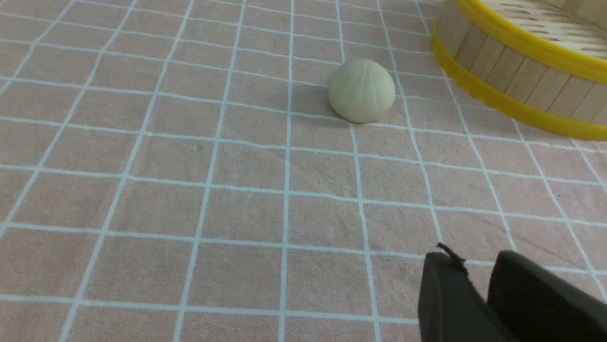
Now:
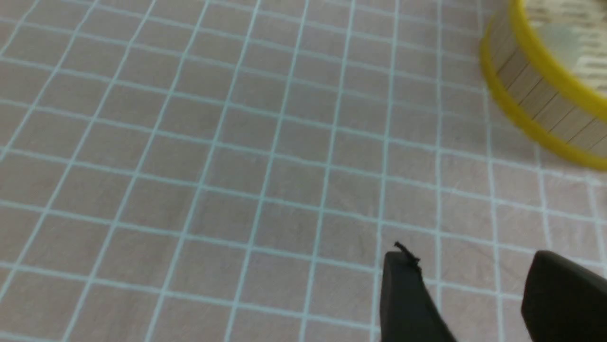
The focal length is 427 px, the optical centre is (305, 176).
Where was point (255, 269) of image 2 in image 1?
[203, 266]
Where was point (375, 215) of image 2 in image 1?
[354, 195]
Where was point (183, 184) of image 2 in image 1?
[99, 175]
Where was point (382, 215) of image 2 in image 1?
[362, 194]
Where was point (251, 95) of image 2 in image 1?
[187, 87]
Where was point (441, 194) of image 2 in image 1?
[425, 168]
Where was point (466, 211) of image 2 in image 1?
[458, 184]
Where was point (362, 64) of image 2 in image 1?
[311, 59]
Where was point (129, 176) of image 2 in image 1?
[23, 172]
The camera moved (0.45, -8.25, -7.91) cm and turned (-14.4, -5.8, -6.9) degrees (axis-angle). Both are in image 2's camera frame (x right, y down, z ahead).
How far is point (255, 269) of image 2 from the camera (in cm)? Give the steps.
Match in image 1: (203, 266)
Lens distortion: small
With the camera's turn undone = (203, 266) rotated by (14.4, 5.8, 6.9) degrees = (246, 147)
Parallax in y = 147 - 269 = -122 px
Pixels from centre = 147 - 176 = -29 px
Depth = (focal length * move down - pixels from centre * move ahead) / parallax = (427 * (-8.25) - (-29) * (-7.91)) / (-122) = (-3522.75 - 229.39) / (-122) = -3752.14 / (-122) = 30.8 cm
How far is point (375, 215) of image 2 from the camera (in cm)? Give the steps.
Match in image 1: (354, 195)
Lens distortion: small
With the camera's turn undone = (354, 195) rotated by (14.4, 5.8, 6.9) degrees = (404, 95)
Parallax in y = 95 - 215 = -120 px
Pixels from centre = 95 - 176 = -81 px
Depth = (focal length * move down - pixels from centre * move ahead) / parallax = (427 * (-8.25) - (-81) * (-7.91)) / (-120) = (-3522.75 - 640.71) / (-120) = -4163.46 / (-120) = 34.7 cm
